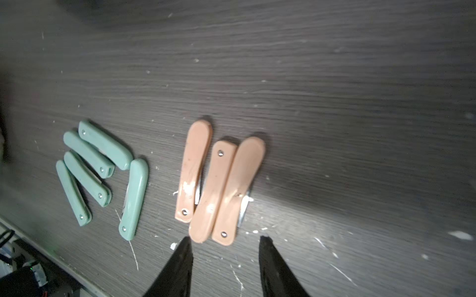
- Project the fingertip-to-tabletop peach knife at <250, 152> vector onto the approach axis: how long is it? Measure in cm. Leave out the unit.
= 6.0
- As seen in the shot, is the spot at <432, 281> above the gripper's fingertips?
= no
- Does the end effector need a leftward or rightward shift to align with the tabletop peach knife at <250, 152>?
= right
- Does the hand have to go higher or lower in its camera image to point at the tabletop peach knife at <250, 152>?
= up
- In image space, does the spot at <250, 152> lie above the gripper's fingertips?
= yes
